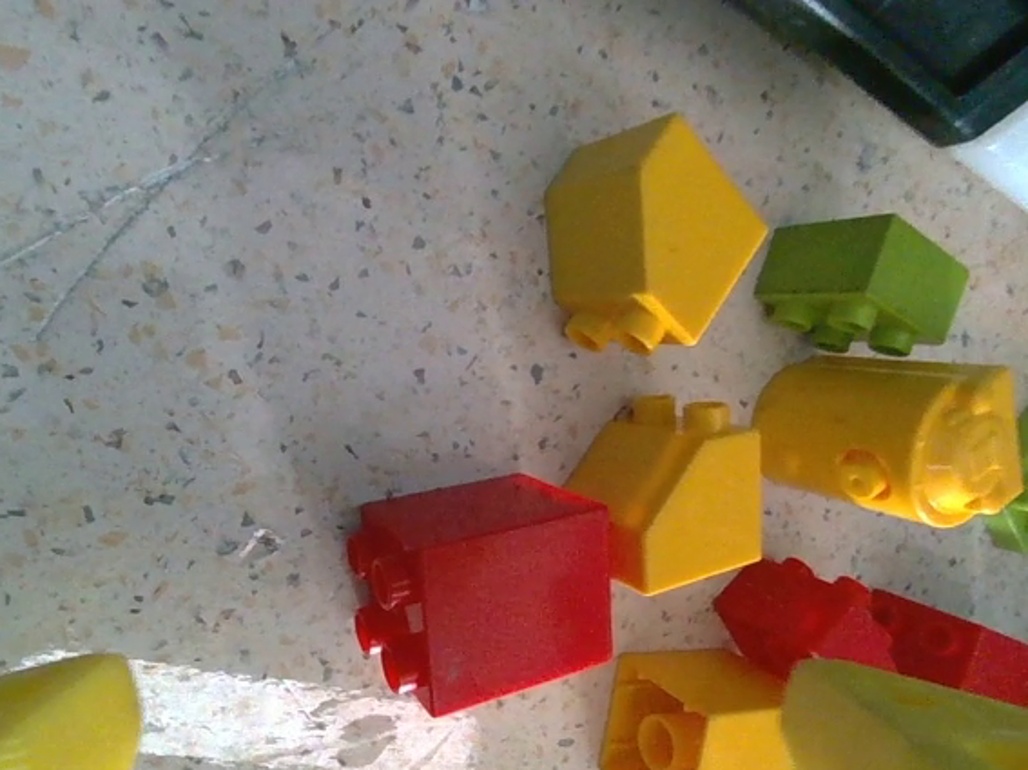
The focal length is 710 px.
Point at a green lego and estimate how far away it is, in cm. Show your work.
Location: (843, 281)
Edge pixels: (858, 337), (865, 218)
Size in the image = sqrt((865 - 858)**2 + (337 - 218)**2) = 119 px
Physical size ~ 2.7 cm
Depth = focal length * physical size / size in the image = 710 * 2.7 / 119 = 16.1 cm
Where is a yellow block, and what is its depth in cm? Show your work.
Location: (655, 234)
Edge pixels: (613, 136), (688, 343)
Size in the image = sqrt((688 - 613)**2 + (343 - 136)**2) = 220 px
Physical size ~ 4.3 cm
Depth = focal length * physical size / size in the image = 710 * 4.3 / 220 = 13.9 cm
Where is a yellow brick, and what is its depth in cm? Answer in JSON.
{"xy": [678, 490], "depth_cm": 13.7}
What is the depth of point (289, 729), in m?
0.144
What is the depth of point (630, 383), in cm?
16.8
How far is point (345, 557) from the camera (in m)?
0.144
